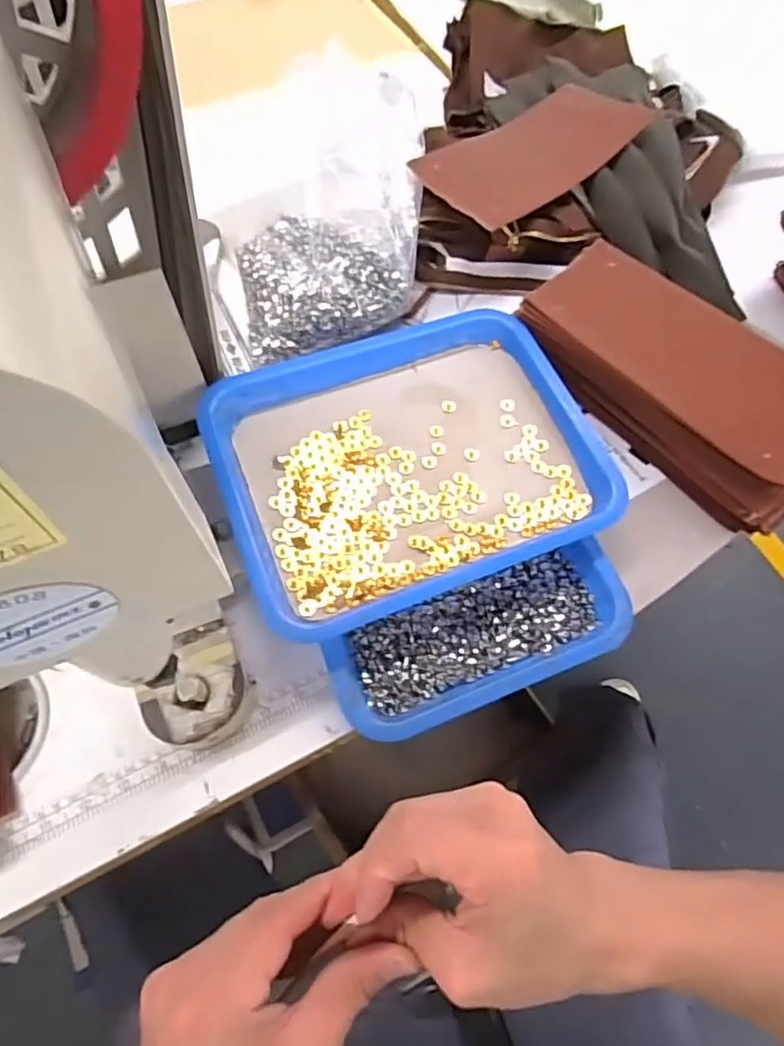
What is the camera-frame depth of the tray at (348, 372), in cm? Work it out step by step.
Opposite edges: (231, 530), (573, 397)
Real span parallel to the image plane ≈ 28.4 cm
Span in the image = √((573 − 231)² + (530 − 397)²) = 367 px
Focal length ≈ 610 px
Distance from the camera = focal length × real span / span in the image = 610 × 28.4 / 367 = 47.2 cm
